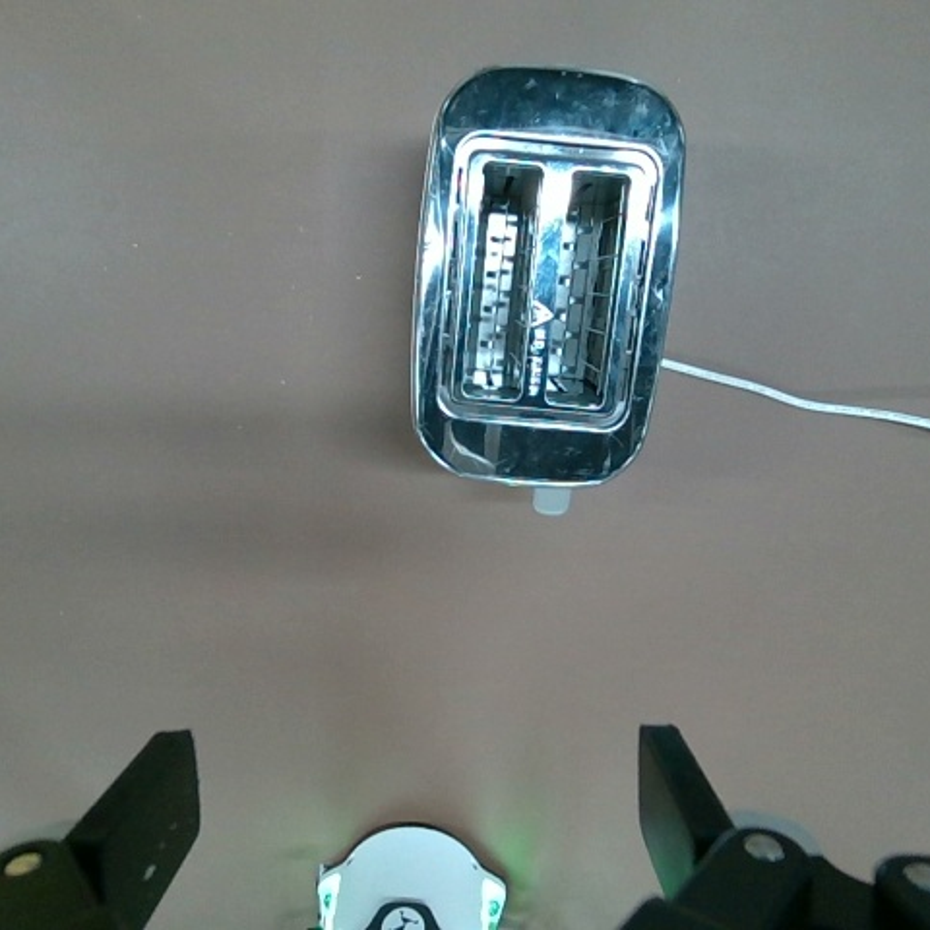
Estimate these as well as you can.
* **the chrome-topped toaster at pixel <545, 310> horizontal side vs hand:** Right.
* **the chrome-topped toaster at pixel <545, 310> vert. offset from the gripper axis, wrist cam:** Up 120 mm.
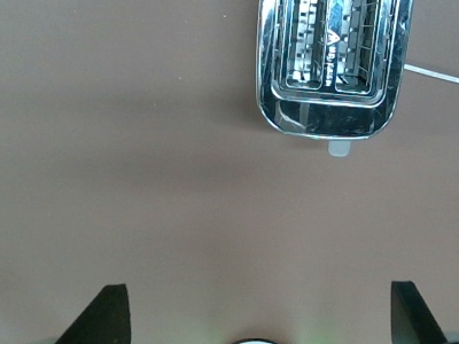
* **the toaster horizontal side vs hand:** Right.
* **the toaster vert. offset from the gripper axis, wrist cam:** Up 138 mm.
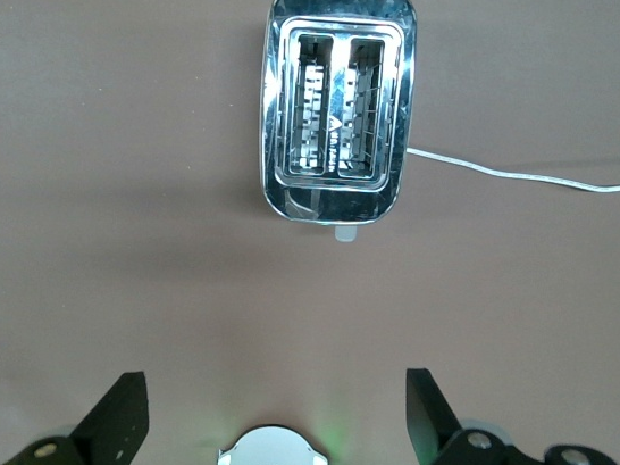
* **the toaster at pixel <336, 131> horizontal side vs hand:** Right.
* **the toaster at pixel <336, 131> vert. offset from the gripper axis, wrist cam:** Up 115 mm.
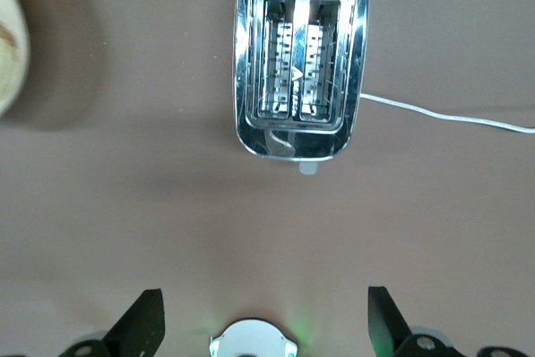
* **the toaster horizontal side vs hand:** Right.
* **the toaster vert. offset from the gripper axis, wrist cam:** Up 162 mm.
